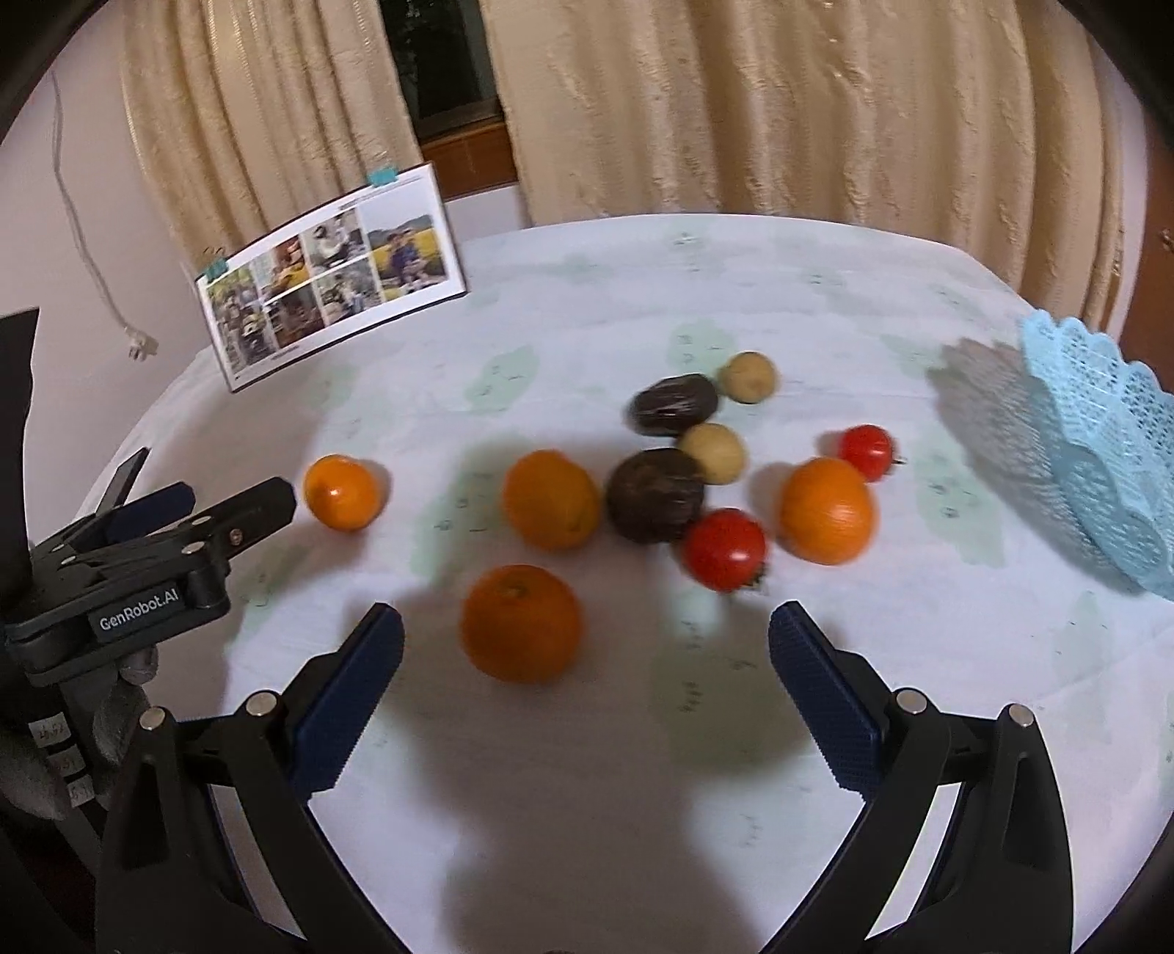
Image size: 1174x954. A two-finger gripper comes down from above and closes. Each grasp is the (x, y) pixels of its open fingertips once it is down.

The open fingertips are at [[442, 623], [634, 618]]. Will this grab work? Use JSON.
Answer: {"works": true}

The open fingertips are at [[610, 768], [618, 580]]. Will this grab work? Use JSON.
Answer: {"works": false, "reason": "misses"}

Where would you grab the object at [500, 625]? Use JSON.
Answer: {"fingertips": [[452, 685], [605, 588]]}

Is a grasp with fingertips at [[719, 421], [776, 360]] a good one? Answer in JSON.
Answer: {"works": false, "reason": "blocked"}

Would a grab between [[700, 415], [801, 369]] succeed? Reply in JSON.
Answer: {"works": false, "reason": "blocked"}

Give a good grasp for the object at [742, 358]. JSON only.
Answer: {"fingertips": [[701, 370], [798, 404]]}

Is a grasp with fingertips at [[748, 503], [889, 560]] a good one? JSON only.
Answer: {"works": true}

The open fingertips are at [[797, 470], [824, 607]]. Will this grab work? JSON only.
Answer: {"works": true}

